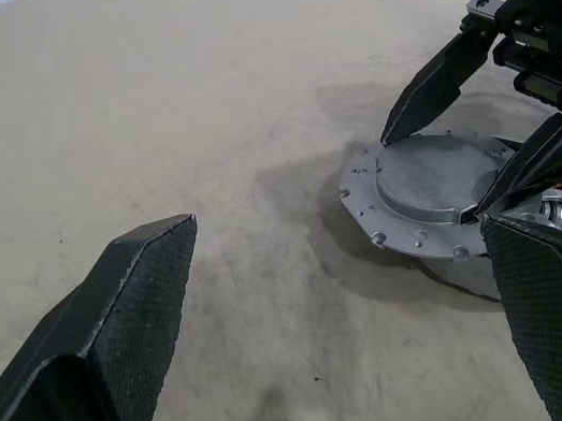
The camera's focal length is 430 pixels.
Which has more distance from the camera: pixel (365,264) or pixel (509,202)? Use a full sentence.
Looking at pixel (509,202) and pixel (365,264), the one further back is pixel (365,264).
how far between pixel (213,226) and pixel (365,264)
Measure in metres. Use a full sentence.
The Euclidean distance from pixel (213,226) to pixel (365,264) measures 0.085 metres.
depth of pixel (402,218)
Measure in metres. Use a full sentence.
The camera sees pixel (402,218) at a depth of 0.194 metres.
Where along the depth axis is pixel (328,162), counting from the camera? Measure in metres. Use a full sentence.
Pixel (328,162) sits 0.256 metres from the camera.
